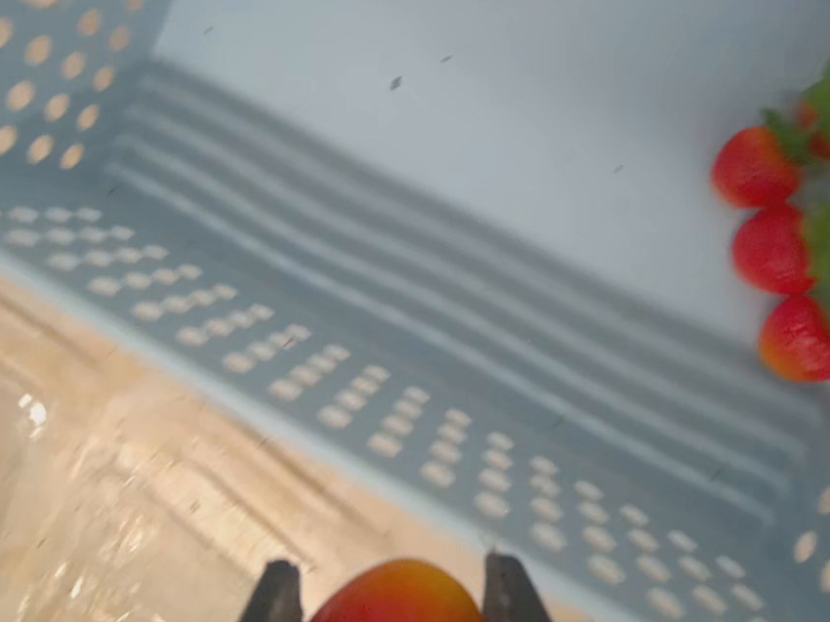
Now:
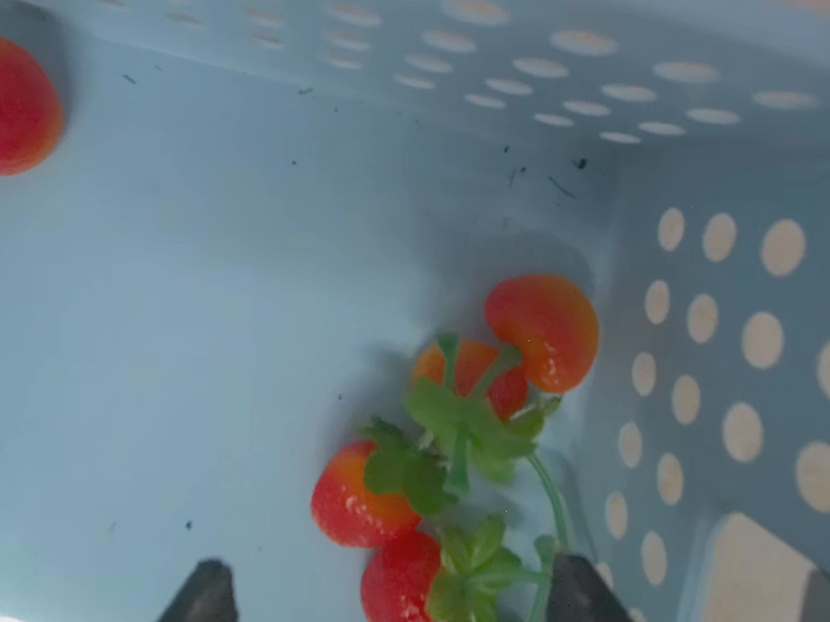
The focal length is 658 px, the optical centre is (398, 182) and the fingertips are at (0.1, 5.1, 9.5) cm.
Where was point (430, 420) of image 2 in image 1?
[821, 114]
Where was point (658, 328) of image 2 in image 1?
out of view
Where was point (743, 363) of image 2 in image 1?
out of view
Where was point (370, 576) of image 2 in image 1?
[742, 232]
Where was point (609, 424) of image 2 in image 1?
out of view
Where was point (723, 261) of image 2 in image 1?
out of view
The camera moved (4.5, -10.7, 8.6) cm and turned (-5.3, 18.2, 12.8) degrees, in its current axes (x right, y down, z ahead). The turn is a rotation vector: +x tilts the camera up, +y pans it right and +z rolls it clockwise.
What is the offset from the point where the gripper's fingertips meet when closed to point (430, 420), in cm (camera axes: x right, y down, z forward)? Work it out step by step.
Match in image 1: (821, 114)
Lens distortion: small
Without the rotation = (821, 114) rotated by (5.3, -18.2, -12.8) degrees = (547, 4)
Parallax in y = 4 - 420 = -416 px
Pixels from centre = 4 - 182 = -178 px
Depth = (focal length * move down - pixels from centre * move ahead) / parallax = (658 * (-10.7) - (-178) * 8.6) / (-416) = (-7040.6 - (-1530.8)) / (-416) = -5509.8 / (-416) = 13.2 cm
Right of the camera: about 0.6 cm
Down from the camera: about 4.5 cm
From the fingertips = (right, down, depth) - fingertips = (0.6, 4.5, 13.2) - (0.1, 5.1, 9.5) = (0.5, -0.6, 3.7) cm
Between the fingers? no
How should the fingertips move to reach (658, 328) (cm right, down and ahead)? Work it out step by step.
Match in image 1: out of view, so can't triangulate
Depth: about 13.9 cm
Right of the camera: about 5.5 cm
Down from the camera: about 2.9 cm
From the fingertips = (right, down, depth) - fingertips = (5.5, 2.9, 13.9) - (0.1, 5.1, 9.5) = (5.4, -2.2, 4.4) cm
Between the fingers? no
